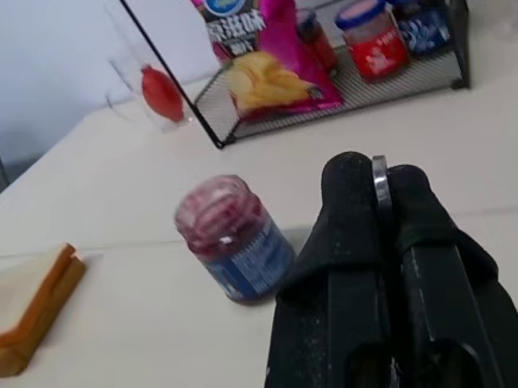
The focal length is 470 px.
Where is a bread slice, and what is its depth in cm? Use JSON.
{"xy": [2, 318], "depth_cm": 40.4}
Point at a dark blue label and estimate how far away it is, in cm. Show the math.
Position in the image: (251, 273)
Edge pixels: (221, 284), (289, 245)
Span in pixels = sqrt((289 - 221)^2 + (284 - 245)^2) = 78 px
Physical span ≈ 5.2 cm
Depth = focal length * physical span / span in pixels = 470 * 5.2 / 78 = 31.3 cm
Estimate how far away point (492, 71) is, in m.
0.444
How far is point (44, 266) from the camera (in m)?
0.449
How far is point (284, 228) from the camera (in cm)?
39.1
